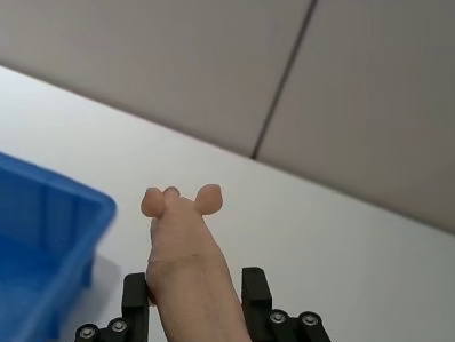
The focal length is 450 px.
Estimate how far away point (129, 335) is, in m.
0.146
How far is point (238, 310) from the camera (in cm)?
15.2
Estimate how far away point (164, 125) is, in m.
0.541
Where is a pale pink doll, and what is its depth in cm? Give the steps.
Pixel: (189, 271)
Edges: (152, 298), (231, 279)
Size in pixels = sqrt((231 - 152)**2 + (298 - 279)**2) = 81 px
Actual size ~ 2.9 cm
Depth = focal length * actual size / size in pixels = 450 * 2.9 / 81 = 16.1 cm
